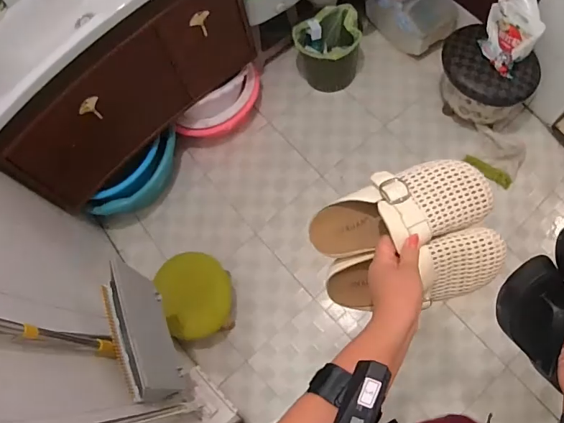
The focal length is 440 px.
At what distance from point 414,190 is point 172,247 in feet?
3.896

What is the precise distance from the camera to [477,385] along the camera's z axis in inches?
46.93

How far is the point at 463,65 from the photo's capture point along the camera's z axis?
1.236 meters

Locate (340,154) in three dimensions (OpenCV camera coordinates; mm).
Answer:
(204, -203, 1554)

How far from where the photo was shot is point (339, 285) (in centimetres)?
58.5

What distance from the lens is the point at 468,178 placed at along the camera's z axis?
528 millimetres

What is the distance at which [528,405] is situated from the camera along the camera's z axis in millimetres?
1083

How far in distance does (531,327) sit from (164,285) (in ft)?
3.736

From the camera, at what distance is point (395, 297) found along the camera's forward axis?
446 millimetres

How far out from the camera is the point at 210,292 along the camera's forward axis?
138.0cm

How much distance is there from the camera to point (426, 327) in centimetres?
133.0

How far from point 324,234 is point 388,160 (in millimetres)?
1007

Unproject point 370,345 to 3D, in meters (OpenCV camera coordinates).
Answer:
(0.086, 0.135, 0.425)

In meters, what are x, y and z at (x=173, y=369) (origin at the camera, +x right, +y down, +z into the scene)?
(-0.254, 0.340, 0.926)

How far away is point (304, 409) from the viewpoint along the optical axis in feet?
1.243
